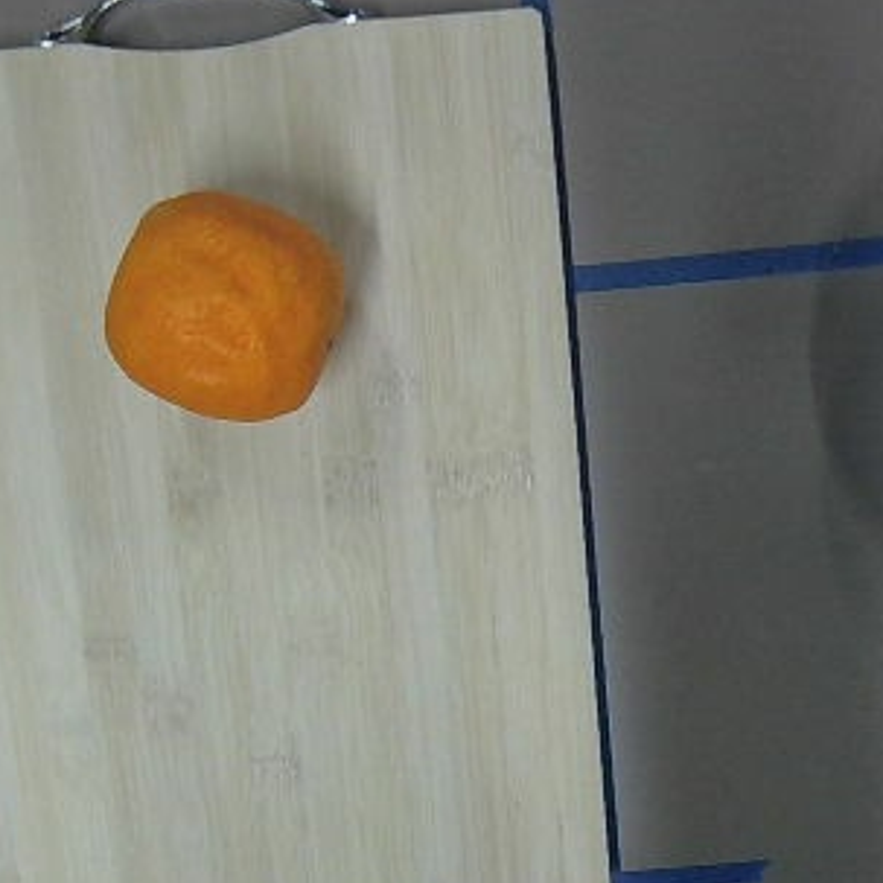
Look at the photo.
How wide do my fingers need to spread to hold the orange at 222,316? around 2.7 in
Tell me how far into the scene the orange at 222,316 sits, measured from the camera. around 16.3 in
